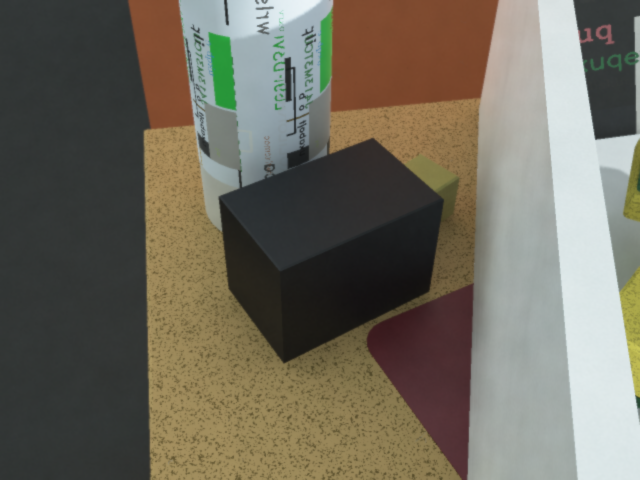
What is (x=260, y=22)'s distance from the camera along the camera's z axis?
344 mm

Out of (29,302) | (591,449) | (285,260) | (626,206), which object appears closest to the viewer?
(591,449)

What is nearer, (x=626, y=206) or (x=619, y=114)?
(x=619, y=114)

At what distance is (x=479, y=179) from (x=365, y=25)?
0.965ft

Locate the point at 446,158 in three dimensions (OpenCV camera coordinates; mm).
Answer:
(84, -54, 500)

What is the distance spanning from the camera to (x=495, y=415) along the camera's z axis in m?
0.270

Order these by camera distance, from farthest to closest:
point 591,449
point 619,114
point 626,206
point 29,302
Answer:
point 29,302 > point 626,206 > point 619,114 > point 591,449

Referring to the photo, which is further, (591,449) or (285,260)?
(285,260)

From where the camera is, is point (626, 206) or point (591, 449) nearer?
point (591, 449)

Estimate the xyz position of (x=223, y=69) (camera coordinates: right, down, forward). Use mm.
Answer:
(-46, -82, 364)

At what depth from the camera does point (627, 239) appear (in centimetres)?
44.0

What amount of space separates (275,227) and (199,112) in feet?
0.288

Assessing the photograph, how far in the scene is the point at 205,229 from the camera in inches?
17.64

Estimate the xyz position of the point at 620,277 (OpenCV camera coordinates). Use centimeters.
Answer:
(16.6, 2.1, 41.8)

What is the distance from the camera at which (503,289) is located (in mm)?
291

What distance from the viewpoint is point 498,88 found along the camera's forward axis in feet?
1.357

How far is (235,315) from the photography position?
400mm

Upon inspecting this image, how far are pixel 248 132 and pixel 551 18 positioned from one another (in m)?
0.163

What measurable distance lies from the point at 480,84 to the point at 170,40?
31.3 centimetres

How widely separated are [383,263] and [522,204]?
113 mm

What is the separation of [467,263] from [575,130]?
0.203 metres

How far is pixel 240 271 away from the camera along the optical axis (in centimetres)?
38.1

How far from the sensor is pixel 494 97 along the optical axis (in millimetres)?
431
